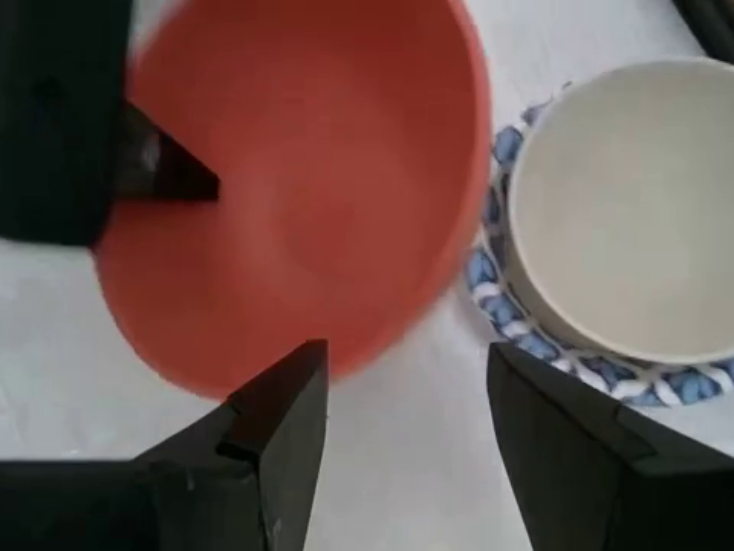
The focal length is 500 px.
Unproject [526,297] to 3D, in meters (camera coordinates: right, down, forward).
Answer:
(0.084, 0.012, 0.260)

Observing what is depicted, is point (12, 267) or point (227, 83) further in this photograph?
point (12, 267)

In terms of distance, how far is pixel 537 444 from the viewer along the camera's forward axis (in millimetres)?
80

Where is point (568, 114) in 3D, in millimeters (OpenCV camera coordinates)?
(106, -85, 263)

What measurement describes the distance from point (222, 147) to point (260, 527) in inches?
7.64

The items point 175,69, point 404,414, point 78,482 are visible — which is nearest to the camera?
point 78,482

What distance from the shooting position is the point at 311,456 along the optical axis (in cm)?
8.7

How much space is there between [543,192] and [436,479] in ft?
0.637

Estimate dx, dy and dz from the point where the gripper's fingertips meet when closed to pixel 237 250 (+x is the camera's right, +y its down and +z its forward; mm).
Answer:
(-67, -31, 114)

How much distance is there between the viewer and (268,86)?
0.221m

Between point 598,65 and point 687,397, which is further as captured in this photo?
point 598,65

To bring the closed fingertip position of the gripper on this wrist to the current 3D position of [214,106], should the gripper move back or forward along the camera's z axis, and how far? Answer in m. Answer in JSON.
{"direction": "forward", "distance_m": 0.111}

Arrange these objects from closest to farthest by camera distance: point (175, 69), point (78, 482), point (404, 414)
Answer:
point (78, 482)
point (175, 69)
point (404, 414)

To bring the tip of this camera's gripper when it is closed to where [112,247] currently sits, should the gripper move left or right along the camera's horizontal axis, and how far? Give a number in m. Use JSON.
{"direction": "left", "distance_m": 0.109}

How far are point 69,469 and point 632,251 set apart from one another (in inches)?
12.92

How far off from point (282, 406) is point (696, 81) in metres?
0.283

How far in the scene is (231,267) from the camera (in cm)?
22.0

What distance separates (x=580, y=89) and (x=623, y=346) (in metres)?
0.132

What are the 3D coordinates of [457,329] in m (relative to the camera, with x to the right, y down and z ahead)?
(0.062, 0.037, 0.342)

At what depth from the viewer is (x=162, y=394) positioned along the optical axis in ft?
1.171

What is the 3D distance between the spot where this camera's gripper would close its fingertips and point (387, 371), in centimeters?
23.7

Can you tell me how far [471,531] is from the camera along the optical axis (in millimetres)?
315

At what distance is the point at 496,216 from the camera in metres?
0.284

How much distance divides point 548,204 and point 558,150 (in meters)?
0.032

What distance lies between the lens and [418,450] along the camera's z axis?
329mm

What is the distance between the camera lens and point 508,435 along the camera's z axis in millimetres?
92

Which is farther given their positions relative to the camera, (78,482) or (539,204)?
(539,204)
